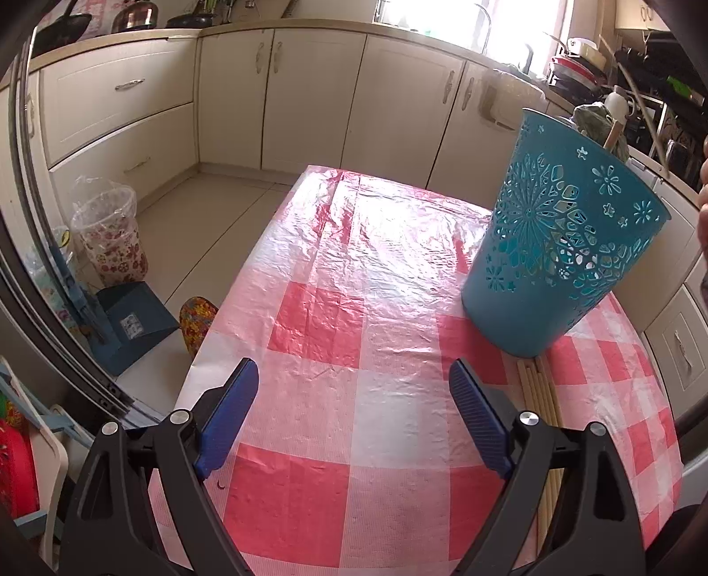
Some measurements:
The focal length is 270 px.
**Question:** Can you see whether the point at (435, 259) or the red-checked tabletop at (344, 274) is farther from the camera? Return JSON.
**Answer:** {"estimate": "point at (435, 259)"}

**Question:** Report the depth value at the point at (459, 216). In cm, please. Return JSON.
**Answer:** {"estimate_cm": 32.4}

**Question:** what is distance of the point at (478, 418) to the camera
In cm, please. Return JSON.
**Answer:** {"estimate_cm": 8.3}

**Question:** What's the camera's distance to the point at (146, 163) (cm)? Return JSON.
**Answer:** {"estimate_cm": 78.3}

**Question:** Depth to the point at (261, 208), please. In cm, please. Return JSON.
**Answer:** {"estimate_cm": 103.1}

